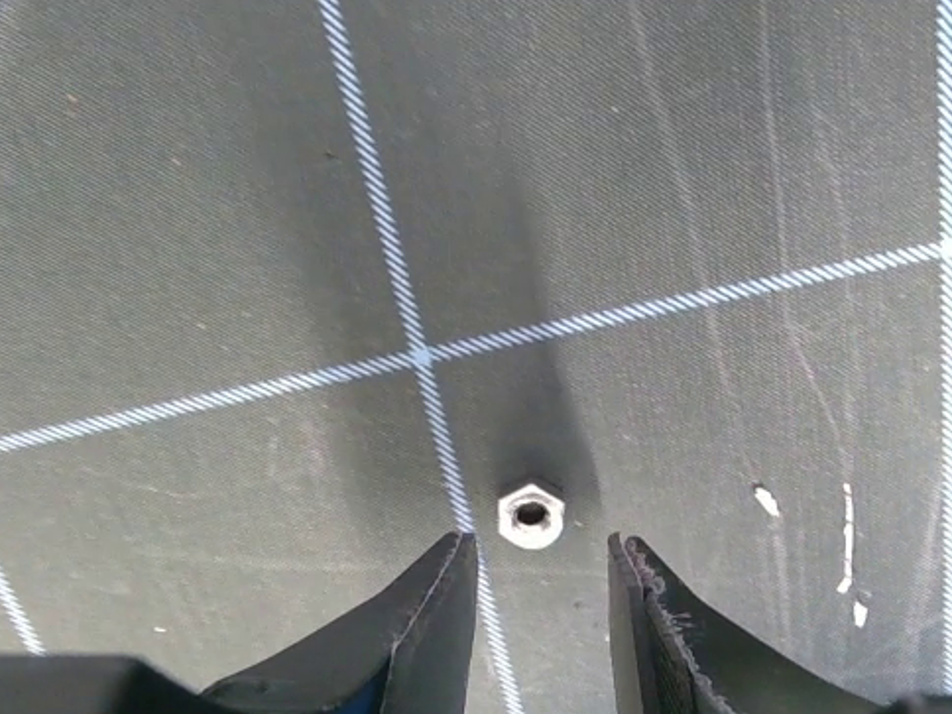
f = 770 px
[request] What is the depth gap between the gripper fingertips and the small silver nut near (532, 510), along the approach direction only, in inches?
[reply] 0.6 in
